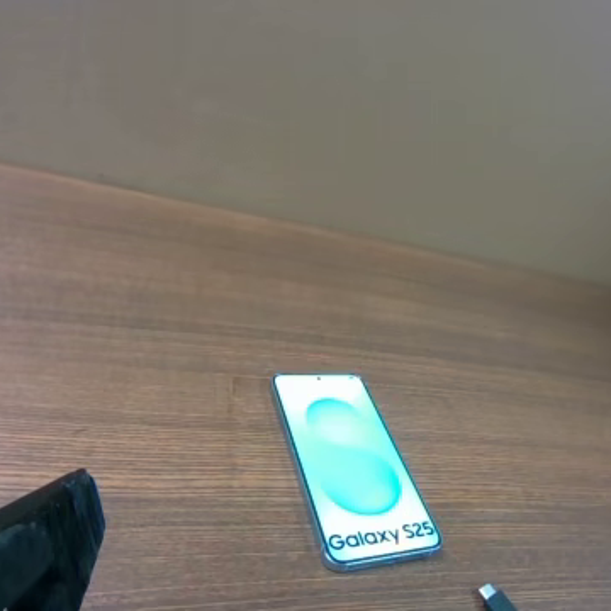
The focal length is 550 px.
Judging by the wrist camera, the tool tip reaches alignment with the phone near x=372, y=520 by moving down.
In the pointing direction, the distance still to close between the jaws and the phone is 15 centimetres.
